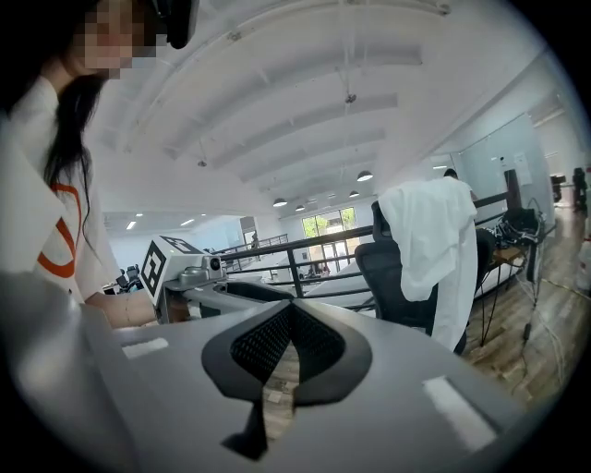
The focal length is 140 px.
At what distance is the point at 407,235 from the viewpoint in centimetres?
28.8

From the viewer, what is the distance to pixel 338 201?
7197mm

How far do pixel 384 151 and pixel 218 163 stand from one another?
19.012ft

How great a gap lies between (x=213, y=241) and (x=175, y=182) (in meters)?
4.489

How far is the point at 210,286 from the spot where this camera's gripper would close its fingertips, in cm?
10.1

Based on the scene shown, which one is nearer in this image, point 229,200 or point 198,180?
point 198,180

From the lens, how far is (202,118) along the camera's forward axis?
6.572 ft

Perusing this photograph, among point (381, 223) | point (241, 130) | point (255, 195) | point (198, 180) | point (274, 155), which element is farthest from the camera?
point (255, 195)

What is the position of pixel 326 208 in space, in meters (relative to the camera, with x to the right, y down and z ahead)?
(1.792, -1.305, 7.339)

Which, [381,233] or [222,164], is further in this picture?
[222,164]

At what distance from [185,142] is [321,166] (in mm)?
4704

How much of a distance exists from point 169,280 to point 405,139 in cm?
492.8

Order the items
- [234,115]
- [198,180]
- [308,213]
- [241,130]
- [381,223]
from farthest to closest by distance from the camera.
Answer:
[308,213] → [198,180] → [241,130] → [234,115] → [381,223]

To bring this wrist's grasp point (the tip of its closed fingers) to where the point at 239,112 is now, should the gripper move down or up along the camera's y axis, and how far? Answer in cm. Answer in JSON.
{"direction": "up", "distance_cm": 244.1}

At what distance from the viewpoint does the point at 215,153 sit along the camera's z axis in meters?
3.332

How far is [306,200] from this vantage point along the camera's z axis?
24.283 feet

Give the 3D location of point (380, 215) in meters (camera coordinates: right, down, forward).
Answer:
(0.334, -0.064, 0.477)

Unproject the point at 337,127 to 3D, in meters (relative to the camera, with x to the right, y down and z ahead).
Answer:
(1.242, -2.930, 3.272)

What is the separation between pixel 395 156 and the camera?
367.9 cm

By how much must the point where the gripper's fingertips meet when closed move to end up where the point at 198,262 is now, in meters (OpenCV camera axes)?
(-0.120, -0.012, 0.056)

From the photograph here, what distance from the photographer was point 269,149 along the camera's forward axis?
382.0 cm

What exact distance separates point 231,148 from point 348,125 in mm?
3332

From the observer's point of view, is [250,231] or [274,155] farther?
[250,231]

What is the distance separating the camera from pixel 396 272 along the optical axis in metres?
0.451

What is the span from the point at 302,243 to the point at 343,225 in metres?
6.544

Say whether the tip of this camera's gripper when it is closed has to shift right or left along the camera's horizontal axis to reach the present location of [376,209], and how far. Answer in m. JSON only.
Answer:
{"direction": "right", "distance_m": 0.318}

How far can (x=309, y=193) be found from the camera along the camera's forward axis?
7027 millimetres
